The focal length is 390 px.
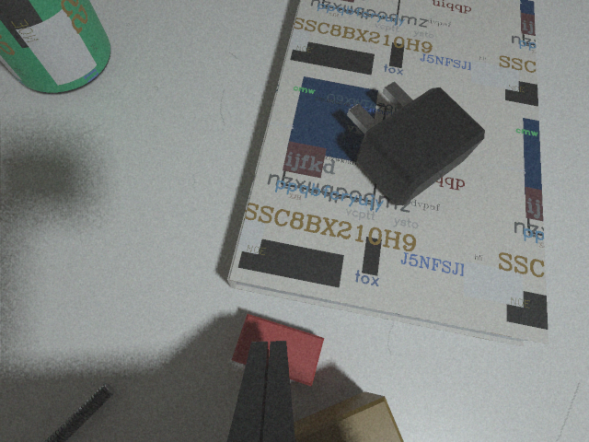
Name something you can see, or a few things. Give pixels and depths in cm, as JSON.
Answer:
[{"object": "book", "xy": [444, 230], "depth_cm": 17.5}, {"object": "plug", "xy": [414, 141], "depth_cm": 16.1}, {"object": "bolt", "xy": [82, 414], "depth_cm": 15.2}, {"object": "block", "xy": [297, 346], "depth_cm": 16.0}]

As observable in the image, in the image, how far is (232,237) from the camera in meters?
0.188

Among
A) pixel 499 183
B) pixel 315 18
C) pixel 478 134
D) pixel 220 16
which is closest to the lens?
pixel 478 134

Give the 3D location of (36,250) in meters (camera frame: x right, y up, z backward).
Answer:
(-0.119, -0.014, -0.181)

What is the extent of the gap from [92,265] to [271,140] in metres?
0.101

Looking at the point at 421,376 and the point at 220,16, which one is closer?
the point at 421,376

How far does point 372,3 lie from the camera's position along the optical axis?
222 mm

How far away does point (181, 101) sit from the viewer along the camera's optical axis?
0.214m

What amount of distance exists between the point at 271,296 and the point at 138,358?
6.2cm

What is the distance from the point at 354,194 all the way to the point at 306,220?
26mm

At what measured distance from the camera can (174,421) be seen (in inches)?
6.26

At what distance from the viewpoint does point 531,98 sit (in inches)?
8.02

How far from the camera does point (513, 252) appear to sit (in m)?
0.173

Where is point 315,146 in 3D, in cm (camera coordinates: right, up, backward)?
(1.0, 3.5, -18.7)

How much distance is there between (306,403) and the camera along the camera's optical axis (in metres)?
0.164

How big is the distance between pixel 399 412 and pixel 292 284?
0.231ft

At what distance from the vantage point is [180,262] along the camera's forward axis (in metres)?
0.182
